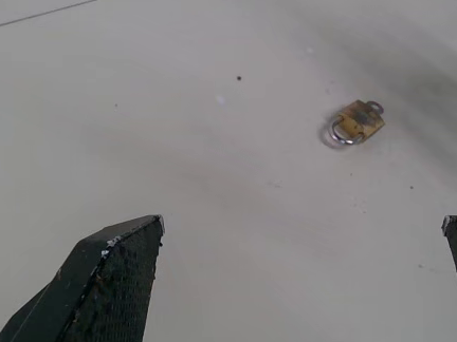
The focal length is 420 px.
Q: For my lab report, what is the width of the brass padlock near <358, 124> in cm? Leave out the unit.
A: 2.4
